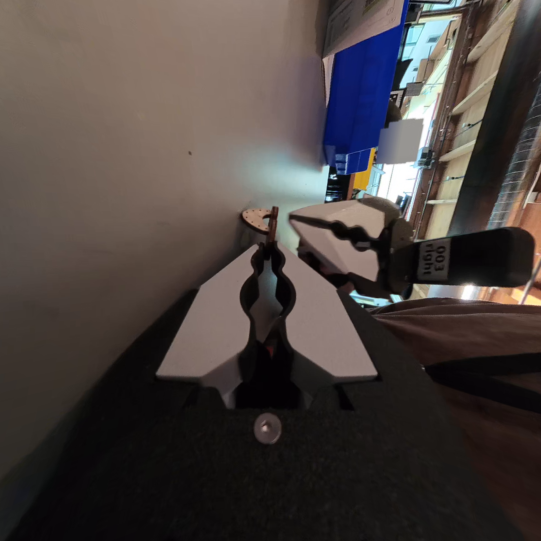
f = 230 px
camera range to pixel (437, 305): 13.7 in.
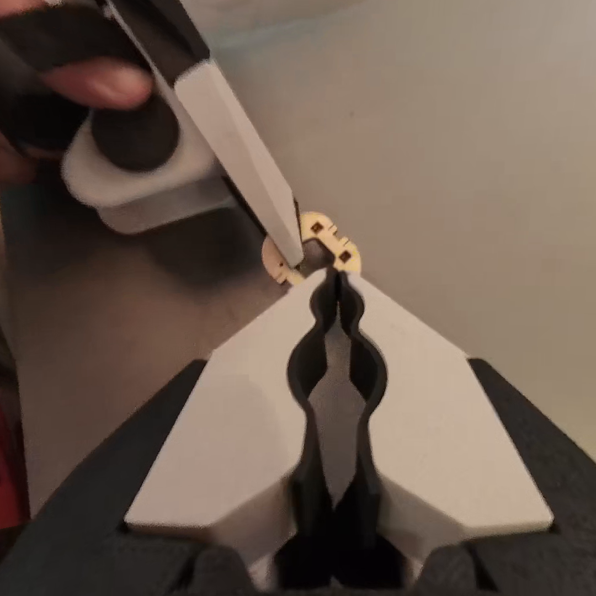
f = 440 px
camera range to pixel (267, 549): 2.8 in.
